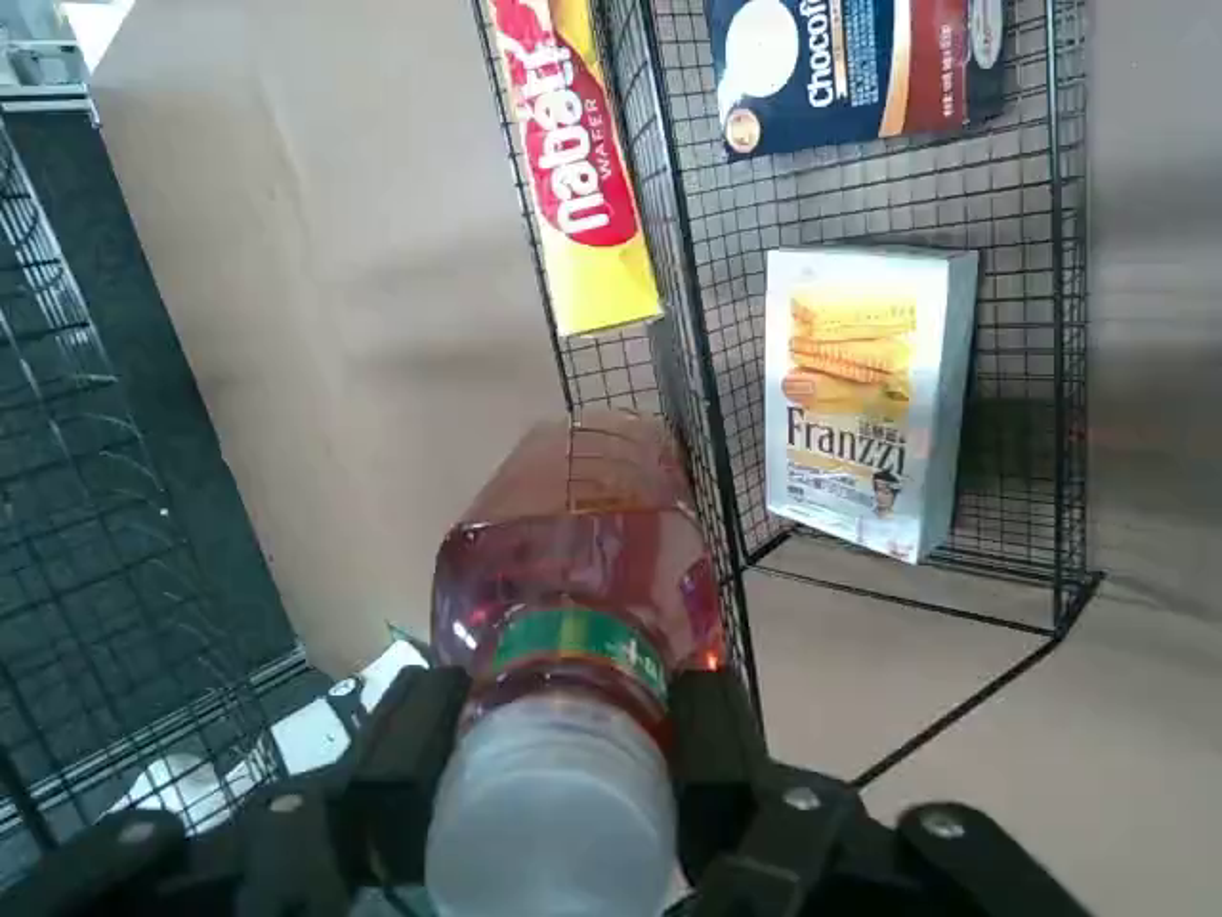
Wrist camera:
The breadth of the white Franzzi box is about 104 millimeters.
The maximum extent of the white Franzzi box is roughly 158 millimeters.
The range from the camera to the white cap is 100 millimeters.
